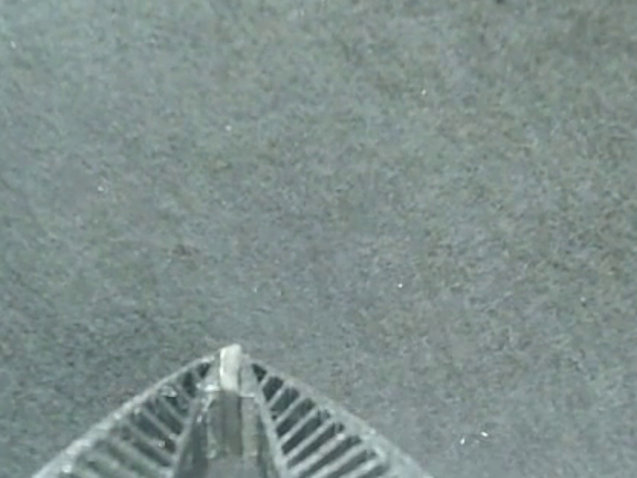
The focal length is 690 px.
- What is the distance between the camera and the spot at (263, 300)?
- Approximately 5.3 inches.
- I'd like to know the distance between the spot at (104, 402) and the spot at (428, 122).
- Approximately 3.3 inches.
- Range to the spot at (370, 410)?
- Approximately 5.2 inches.
- Say how far the spot at (492, 362) is from the spot at (370, 410).
- Approximately 1.0 inches.
- From the viewpoint of this shot, is the spot at (428, 122) under 10 inches away? (Y/N)
- Y.
- What distance is there between the spot at (561, 98) and the spot at (263, 300)?
- Approximately 2.8 inches.
